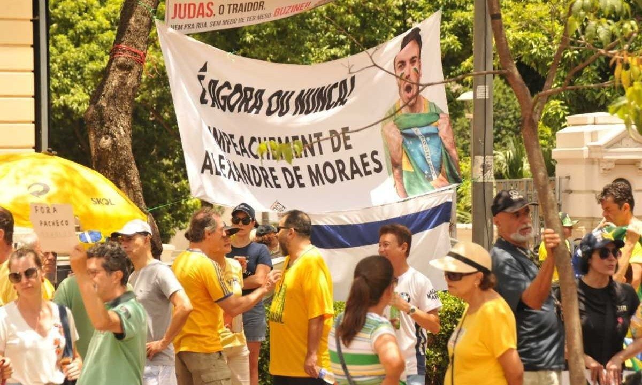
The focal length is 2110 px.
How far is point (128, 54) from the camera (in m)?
21.77
